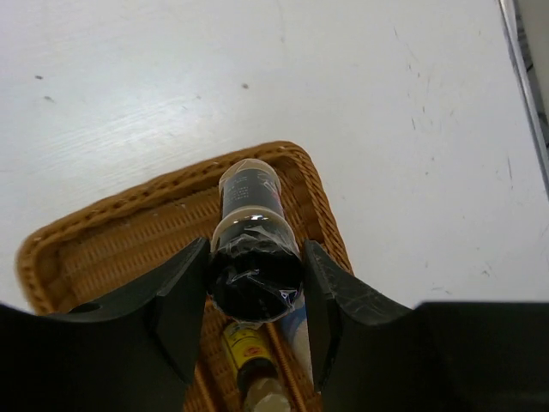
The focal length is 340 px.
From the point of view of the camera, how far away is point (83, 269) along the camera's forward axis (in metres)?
0.351

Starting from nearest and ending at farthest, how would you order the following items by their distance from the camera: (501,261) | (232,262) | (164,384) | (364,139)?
(164,384), (232,262), (364,139), (501,261)

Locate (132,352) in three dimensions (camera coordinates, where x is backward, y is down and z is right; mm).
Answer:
(-67, 29, -27)

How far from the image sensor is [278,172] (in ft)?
1.293

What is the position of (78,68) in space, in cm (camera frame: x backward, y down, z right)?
(-34.8, -14.7, -19.8)

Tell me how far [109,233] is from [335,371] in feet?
1.099

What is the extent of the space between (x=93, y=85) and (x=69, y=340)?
37.4 cm

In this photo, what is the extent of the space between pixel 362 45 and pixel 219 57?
18.3 centimetres

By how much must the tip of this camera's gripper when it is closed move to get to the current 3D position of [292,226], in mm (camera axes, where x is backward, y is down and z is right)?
(-253, 3, 35)

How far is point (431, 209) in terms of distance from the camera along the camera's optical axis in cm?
45.8

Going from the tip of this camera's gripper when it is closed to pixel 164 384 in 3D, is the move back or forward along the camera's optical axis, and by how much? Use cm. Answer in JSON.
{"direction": "back", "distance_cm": 6.3}

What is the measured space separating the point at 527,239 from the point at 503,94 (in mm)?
217

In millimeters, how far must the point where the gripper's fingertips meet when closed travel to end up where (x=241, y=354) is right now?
201

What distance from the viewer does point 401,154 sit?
1.454ft

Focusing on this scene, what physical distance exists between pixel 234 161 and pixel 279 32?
0.596 ft

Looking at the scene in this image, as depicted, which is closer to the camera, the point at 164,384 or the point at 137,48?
the point at 164,384

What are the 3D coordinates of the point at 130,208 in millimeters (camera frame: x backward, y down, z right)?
(-313, -1, -128)

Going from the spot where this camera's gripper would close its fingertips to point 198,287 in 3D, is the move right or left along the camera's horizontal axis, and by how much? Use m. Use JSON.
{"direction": "left", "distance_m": 0.020}

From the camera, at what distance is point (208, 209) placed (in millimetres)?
380

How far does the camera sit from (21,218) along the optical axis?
1.121ft

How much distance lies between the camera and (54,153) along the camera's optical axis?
0.347m

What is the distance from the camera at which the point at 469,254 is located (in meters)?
0.477

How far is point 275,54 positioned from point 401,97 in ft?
0.574

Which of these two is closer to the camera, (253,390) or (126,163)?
(253,390)

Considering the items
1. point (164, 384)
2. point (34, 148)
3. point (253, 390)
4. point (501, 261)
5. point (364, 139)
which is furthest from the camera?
point (501, 261)

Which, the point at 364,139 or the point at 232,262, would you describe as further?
the point at 364,139

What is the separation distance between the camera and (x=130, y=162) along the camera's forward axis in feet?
1.198
